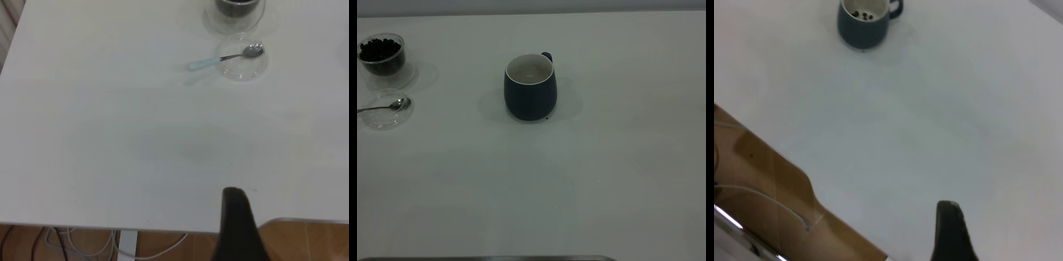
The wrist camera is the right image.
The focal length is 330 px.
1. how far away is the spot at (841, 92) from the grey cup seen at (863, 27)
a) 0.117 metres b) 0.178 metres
a) 0.117 metres
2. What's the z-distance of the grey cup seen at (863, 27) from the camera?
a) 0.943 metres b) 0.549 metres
b) 0.549 metres
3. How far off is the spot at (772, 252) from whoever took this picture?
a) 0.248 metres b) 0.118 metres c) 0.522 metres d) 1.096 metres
c) 0.522 metres
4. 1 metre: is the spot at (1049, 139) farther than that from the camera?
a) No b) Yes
a) No
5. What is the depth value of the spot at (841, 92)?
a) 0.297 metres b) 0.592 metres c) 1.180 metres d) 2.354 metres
b) 0.592 metres
